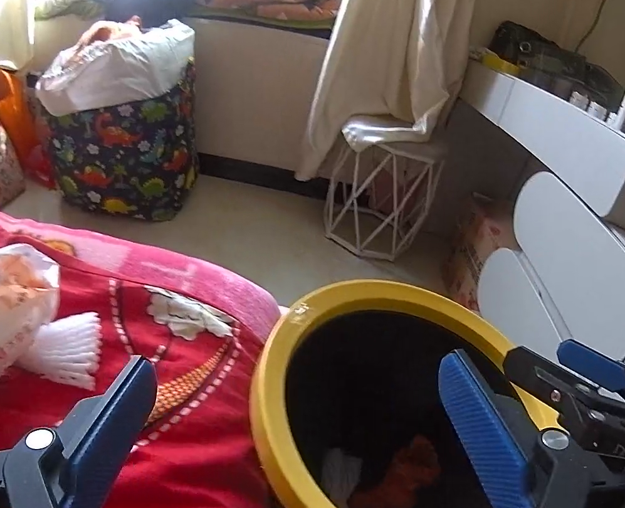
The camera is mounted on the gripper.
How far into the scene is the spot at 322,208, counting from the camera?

59.8 inches

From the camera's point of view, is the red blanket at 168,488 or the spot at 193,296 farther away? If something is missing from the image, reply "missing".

the spot at 193,296

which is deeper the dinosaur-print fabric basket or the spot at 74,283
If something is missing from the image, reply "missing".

the dinosaur-print fabric basket

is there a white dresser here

yes

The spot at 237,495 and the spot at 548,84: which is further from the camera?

the spot at 548,84

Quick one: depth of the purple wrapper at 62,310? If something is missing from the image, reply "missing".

missing

